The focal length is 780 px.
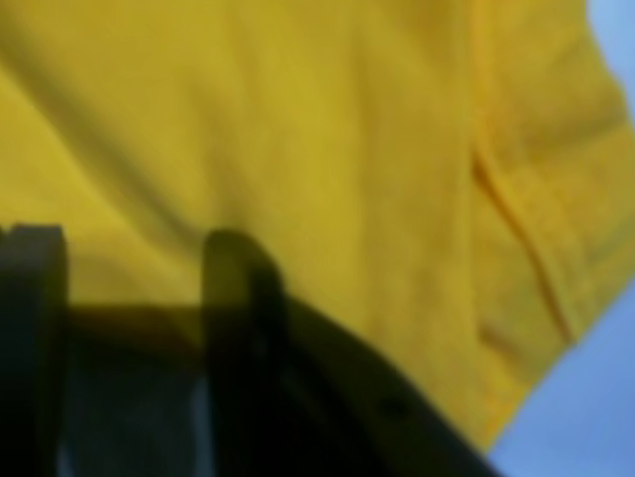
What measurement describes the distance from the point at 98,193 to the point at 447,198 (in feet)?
0.202

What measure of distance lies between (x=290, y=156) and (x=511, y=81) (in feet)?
0.121

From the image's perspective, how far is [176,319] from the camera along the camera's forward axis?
144mm

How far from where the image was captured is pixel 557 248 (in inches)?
5.80

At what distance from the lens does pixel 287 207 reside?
5.64 inches

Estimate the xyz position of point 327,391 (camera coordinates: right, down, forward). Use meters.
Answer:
(0.001, 0.016, 0.084)

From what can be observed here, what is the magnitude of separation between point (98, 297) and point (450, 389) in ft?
0.219

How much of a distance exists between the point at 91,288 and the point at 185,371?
0.024 metres

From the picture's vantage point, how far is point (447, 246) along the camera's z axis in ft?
0.472

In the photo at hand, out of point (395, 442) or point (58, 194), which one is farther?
point (58, 194)

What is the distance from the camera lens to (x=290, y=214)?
143 mm

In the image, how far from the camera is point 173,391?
0.482 feet

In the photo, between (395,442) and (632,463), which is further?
(632,463)

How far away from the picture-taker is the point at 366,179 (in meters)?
0.143

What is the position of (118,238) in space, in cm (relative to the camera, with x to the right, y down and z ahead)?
(-3.7, 0.0, 14.3)

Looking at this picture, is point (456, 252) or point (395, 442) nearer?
point (395, 442)

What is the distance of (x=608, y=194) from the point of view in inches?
5.88

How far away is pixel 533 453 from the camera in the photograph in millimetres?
157

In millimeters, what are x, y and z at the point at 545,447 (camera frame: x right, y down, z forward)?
(42, 40, 158)

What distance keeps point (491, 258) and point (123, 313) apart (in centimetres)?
6.6
